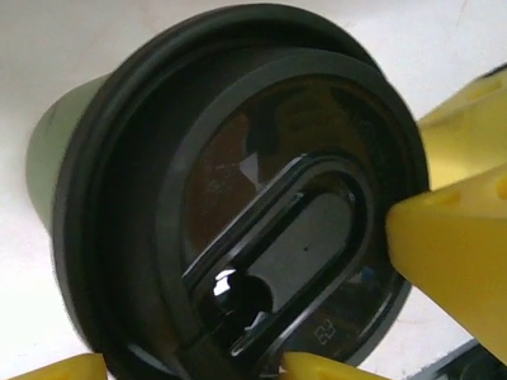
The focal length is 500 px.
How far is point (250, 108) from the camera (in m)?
0.089
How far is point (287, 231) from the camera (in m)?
0.095
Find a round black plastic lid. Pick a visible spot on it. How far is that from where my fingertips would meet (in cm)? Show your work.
Where the fingertips would meet: at (192, 378), depth ≈ 9.4 cm
Round black plastic lid: at (238, 162), depth ≈ 9.0 cm
Ahead = object depth - fingertip depth = 9.0 - 9.4 = -0.4 cm
Right of the fingertips ≈ 0.8 cm
Down from the fingertips ≈ -4.0 cm
Distance = sqrt(ahead^2 + right^2 + down^2) = sqrt((-0.4)^2 + 0.8^2 + (-4.0)^2) = 4.1 cm
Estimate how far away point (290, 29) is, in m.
0.103
